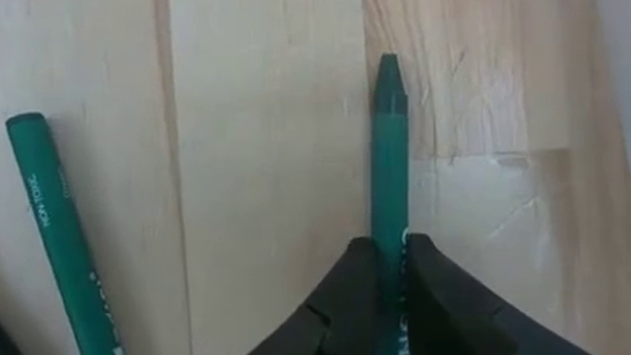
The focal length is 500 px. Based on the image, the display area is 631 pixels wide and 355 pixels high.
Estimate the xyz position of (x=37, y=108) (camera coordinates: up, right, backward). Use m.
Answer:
(0.014, -0.056, -0.103)

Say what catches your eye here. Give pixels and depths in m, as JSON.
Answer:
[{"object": "dark green crayon", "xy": [388, 158], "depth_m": 0.095}]

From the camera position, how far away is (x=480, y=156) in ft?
0.32

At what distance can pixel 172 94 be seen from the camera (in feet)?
0.33

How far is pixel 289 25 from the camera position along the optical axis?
98 mm

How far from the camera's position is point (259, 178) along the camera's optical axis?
0.327ft

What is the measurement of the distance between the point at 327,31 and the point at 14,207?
73mm

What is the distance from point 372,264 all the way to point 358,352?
3.2 centimetres

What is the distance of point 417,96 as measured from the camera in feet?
0.32

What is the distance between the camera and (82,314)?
0.329ft

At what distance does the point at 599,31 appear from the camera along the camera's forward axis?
0.09 metres

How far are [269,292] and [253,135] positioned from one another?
0.103 ft

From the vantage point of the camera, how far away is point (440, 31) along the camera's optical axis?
9.6cm

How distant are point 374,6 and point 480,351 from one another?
6.6cm

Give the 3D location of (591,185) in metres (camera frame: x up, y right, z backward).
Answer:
(-0.002, 0.054, -0.095)
